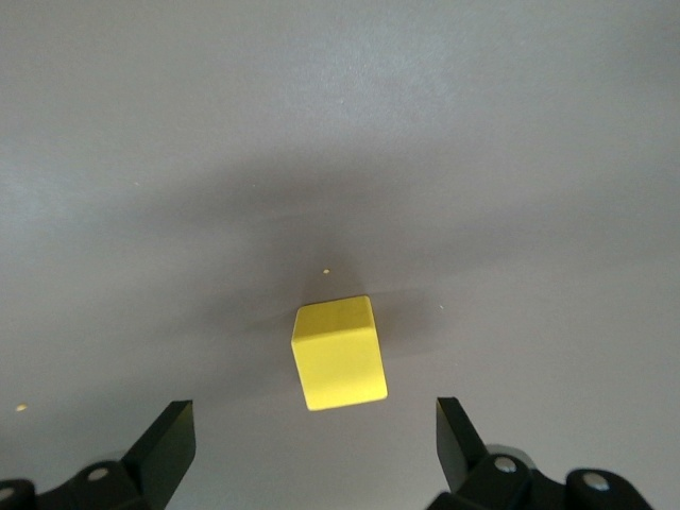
the yellow block near [338, 368] separation from fingertips (mm) ... 73
